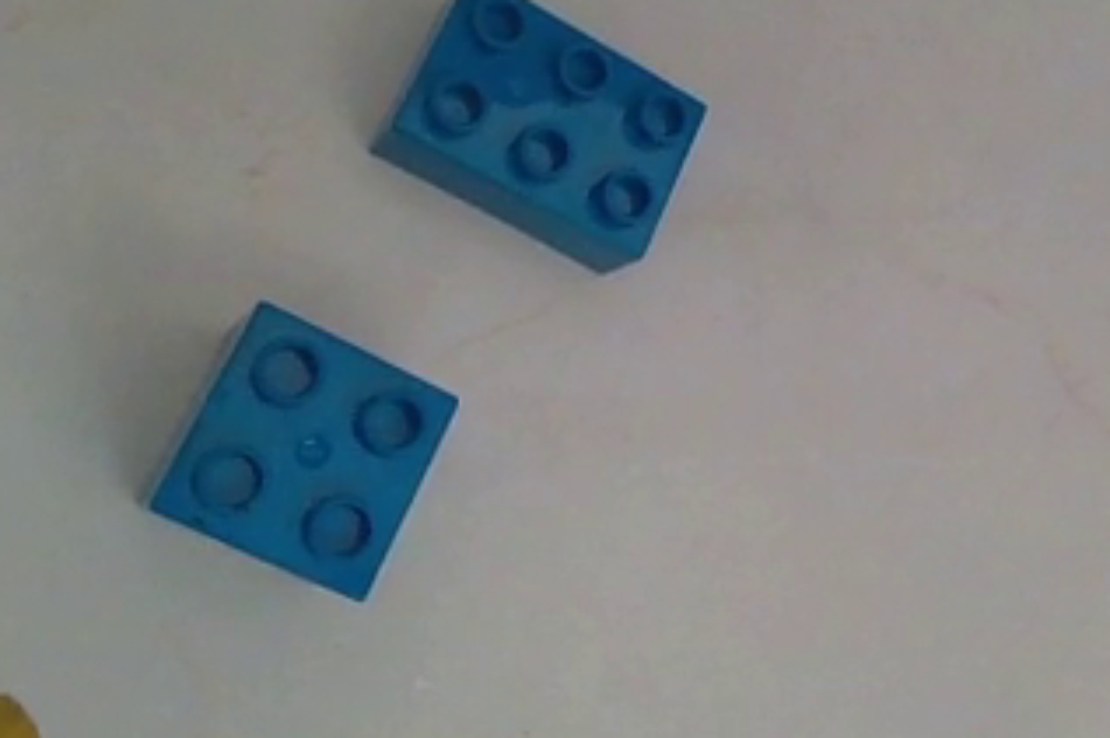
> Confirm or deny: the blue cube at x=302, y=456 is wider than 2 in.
no
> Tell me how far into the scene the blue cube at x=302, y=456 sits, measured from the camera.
7.3 in
